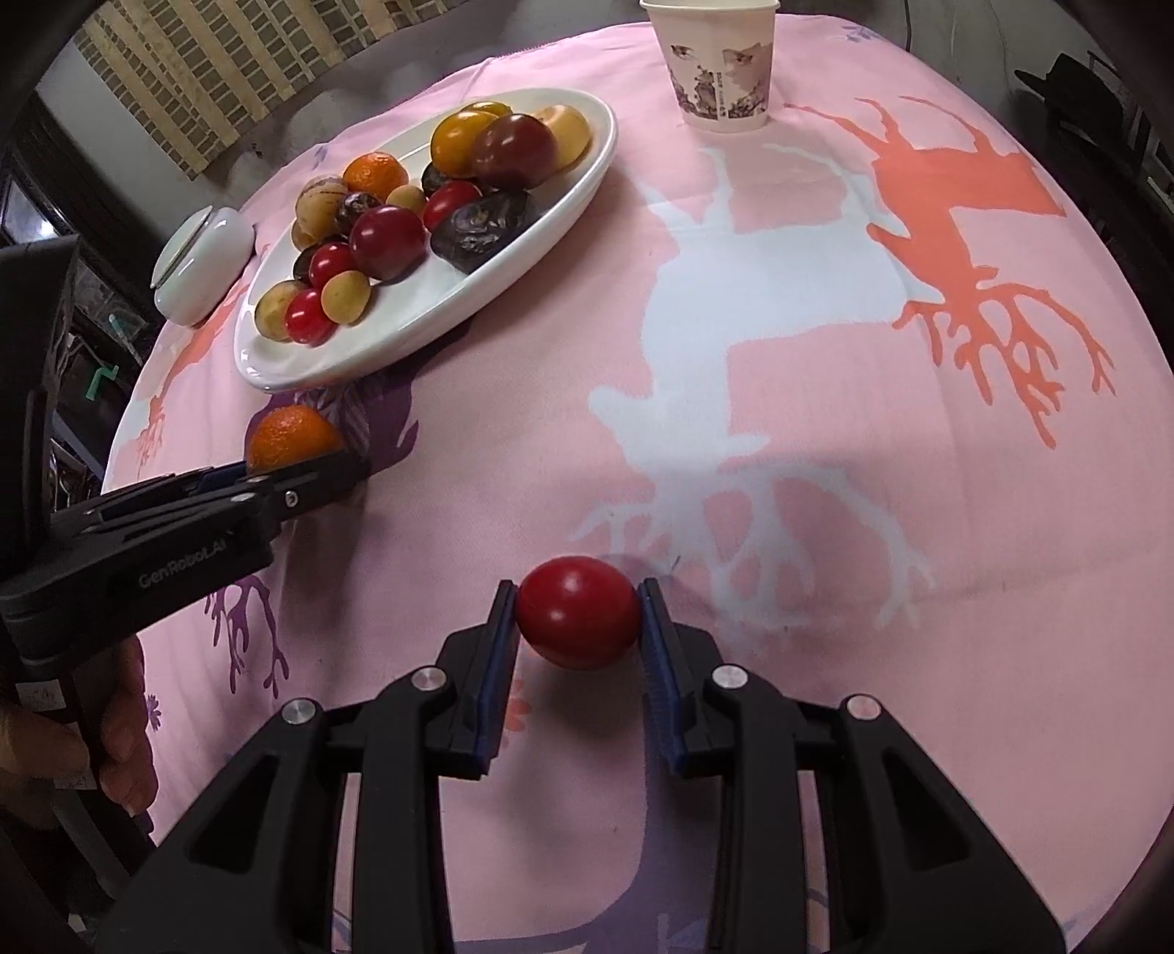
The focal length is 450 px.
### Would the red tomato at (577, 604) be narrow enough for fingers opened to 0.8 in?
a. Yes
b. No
b

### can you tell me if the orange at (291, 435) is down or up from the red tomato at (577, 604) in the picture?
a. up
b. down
a

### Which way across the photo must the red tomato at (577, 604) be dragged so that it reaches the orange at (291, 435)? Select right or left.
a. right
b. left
b

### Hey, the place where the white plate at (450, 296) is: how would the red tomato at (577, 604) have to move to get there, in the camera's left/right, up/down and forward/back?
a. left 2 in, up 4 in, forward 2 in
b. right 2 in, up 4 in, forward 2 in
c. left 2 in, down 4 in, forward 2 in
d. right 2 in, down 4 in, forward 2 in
a

